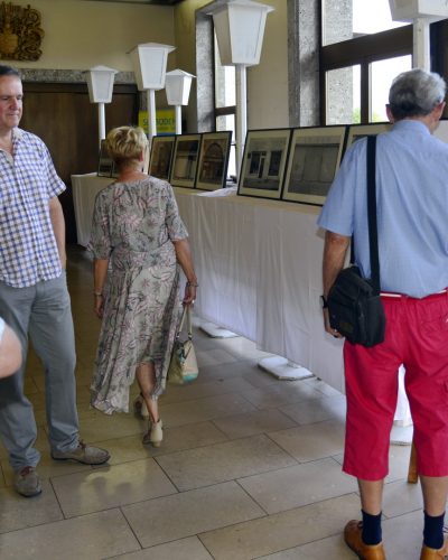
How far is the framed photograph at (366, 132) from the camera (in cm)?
331.2
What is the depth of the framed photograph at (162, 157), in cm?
594.5
